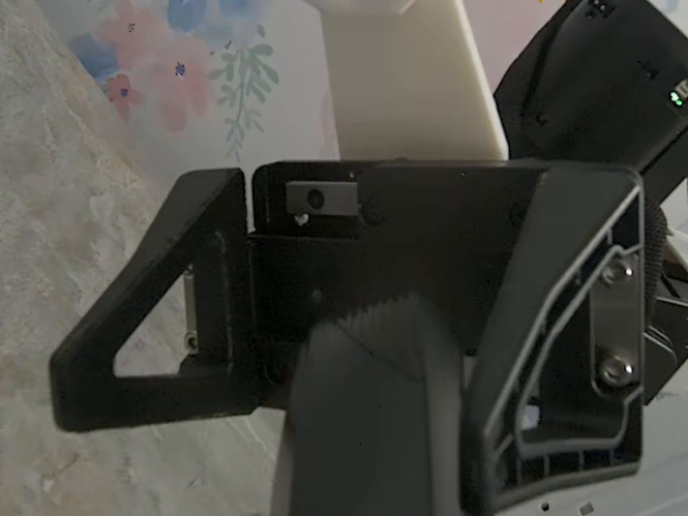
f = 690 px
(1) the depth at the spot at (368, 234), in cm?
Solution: 19.5
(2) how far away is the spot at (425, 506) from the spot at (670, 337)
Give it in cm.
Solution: 26.7
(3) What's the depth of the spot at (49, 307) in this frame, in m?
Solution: 0.488
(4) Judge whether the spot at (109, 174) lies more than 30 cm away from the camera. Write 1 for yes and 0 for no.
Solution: 1
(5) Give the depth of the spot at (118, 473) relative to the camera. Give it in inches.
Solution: 18.3
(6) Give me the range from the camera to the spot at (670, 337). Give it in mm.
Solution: 310
